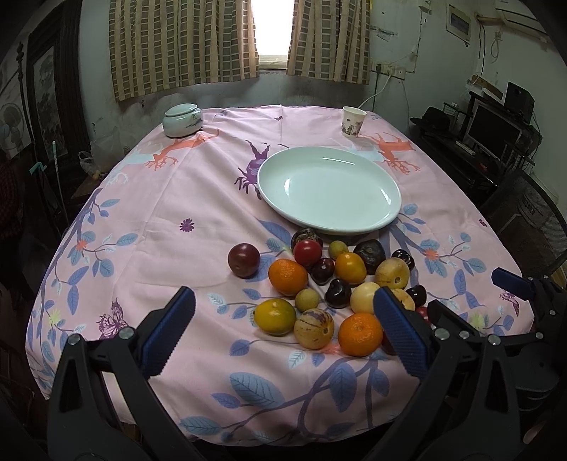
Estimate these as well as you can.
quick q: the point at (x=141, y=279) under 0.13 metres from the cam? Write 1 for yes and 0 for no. 0
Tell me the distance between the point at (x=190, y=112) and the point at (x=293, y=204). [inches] 18.9
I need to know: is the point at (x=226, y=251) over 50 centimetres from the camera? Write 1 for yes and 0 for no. 0
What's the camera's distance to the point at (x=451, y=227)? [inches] 12.9
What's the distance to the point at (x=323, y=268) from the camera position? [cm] 24.7
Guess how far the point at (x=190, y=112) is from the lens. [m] 0.562
